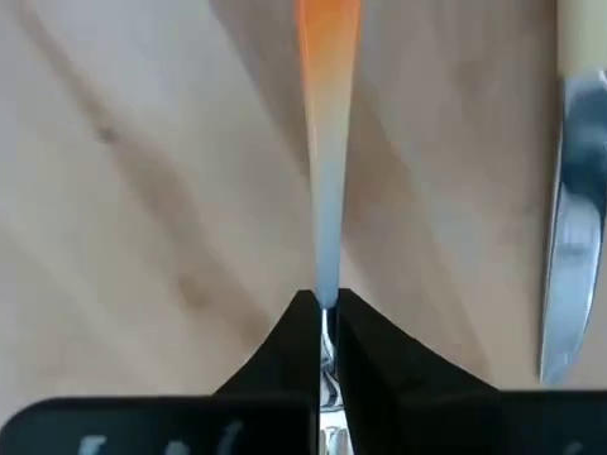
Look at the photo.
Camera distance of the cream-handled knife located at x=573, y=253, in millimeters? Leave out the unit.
133
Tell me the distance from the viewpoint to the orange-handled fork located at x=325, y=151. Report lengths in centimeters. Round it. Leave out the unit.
12
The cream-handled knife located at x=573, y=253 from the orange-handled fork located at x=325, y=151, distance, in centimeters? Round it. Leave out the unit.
9
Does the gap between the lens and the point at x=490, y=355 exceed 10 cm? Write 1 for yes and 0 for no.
1
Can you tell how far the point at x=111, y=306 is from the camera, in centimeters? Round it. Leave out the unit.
14
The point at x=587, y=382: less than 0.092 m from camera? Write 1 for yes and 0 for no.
0
